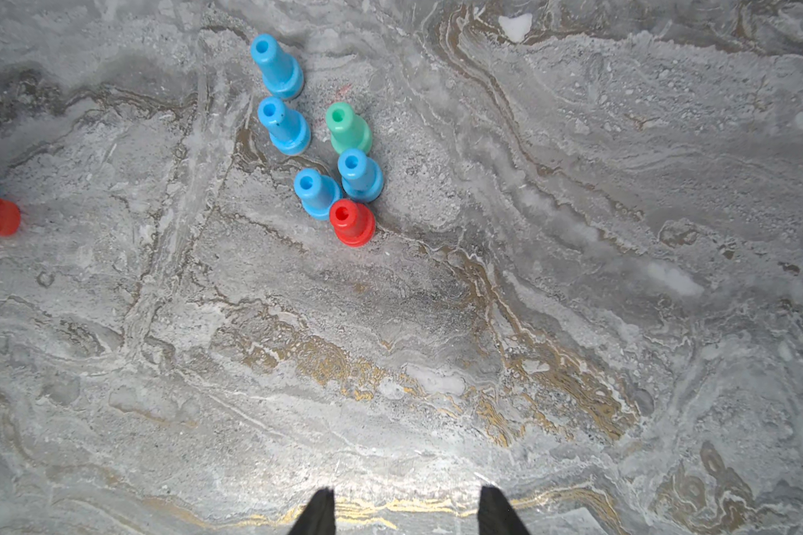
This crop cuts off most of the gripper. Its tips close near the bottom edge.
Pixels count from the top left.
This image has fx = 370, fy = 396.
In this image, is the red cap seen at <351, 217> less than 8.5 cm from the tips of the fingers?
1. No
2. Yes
1
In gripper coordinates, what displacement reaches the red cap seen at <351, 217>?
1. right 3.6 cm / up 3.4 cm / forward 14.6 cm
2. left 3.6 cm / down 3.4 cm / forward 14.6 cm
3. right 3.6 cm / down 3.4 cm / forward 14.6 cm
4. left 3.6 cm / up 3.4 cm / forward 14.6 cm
4
